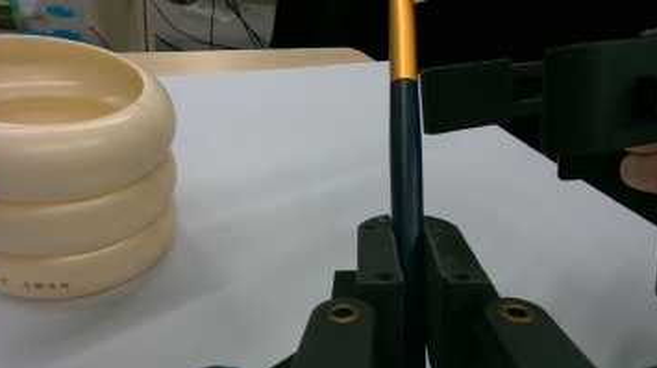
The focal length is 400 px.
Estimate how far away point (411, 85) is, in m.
0.089
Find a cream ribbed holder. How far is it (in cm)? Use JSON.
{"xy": [43, 219], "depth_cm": 16.4}
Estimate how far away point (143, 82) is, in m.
0.191
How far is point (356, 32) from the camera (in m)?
1.328
